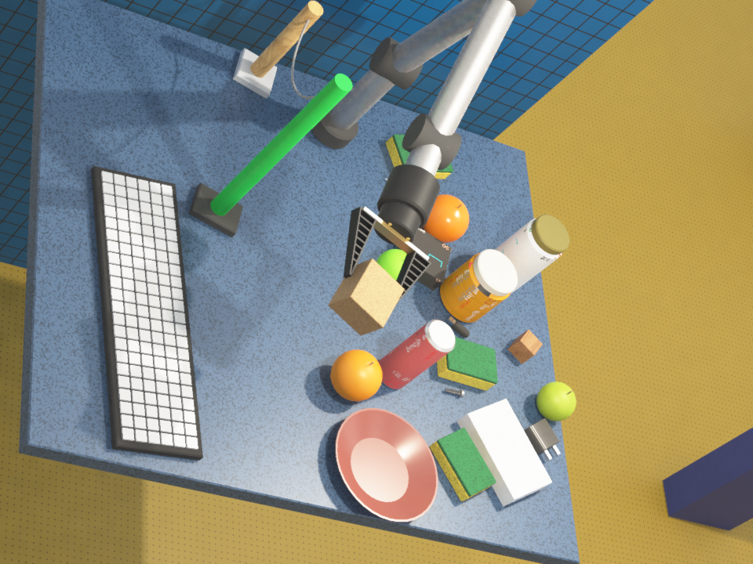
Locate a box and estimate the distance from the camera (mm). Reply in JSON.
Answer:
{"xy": [506, 451], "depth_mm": 2712}

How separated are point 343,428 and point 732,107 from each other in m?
2.940

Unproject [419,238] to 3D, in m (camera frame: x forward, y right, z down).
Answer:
(2.829, 0.067, -0.068)

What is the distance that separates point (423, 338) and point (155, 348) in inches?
15.56

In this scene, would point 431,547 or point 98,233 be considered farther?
point 431,547

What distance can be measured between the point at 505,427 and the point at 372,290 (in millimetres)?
483

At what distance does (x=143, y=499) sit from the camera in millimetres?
3407

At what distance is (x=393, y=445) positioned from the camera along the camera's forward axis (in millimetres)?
2622

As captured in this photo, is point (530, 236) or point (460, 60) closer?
point (460, 60)

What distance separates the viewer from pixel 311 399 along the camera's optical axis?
258.1 cm

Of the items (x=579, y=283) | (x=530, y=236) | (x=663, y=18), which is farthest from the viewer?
(x=663, y=18)

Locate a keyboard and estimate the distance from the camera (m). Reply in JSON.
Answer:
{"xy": [145, 316], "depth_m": 2.462}

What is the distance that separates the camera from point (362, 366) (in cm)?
257.5

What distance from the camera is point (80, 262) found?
2463 mm

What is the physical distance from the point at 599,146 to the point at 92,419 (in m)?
2.640

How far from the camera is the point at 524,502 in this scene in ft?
8.937

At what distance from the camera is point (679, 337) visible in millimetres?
4558

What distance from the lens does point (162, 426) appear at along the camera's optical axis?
2.389 m

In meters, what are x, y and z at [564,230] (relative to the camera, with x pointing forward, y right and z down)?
(2.854, 0.297, -0.081)
